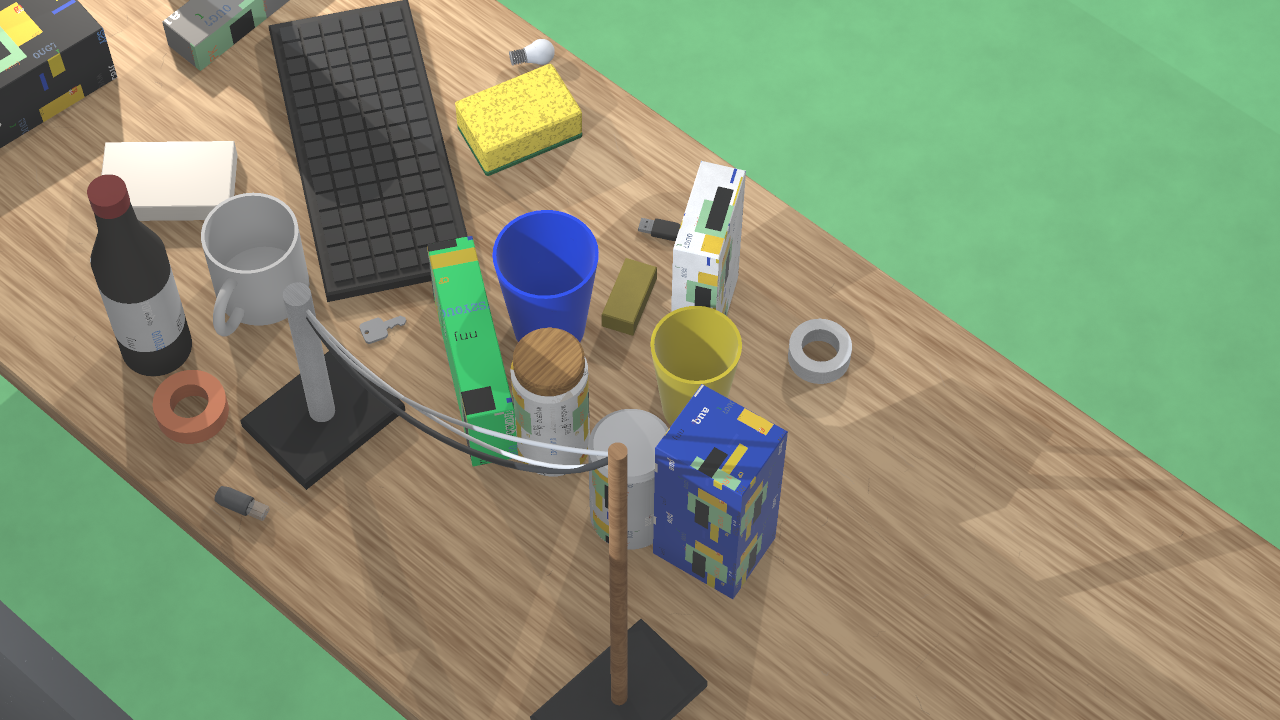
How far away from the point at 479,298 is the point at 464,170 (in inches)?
8.03

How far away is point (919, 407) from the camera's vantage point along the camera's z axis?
2.034 m

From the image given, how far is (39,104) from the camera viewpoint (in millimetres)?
2158

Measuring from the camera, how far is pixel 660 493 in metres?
1.866

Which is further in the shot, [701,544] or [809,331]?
[809,331]

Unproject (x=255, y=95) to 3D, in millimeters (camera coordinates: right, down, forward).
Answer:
(-347, -239, 2196)

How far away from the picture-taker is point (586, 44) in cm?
302.4

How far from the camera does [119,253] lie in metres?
1.905

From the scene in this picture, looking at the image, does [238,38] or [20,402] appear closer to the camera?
[238,38]

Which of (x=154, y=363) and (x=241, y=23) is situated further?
(x=241, y=23)

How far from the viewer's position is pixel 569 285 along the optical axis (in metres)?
2.060

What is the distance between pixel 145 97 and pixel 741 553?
2.370 ft

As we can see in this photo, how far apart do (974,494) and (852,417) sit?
0.121 metres

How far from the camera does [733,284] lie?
2.073 meters

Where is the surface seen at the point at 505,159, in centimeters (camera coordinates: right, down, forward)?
(-11.9, -17.7, 214.2)

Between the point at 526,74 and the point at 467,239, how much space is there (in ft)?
0.700

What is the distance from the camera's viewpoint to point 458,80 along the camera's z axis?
2.206 m
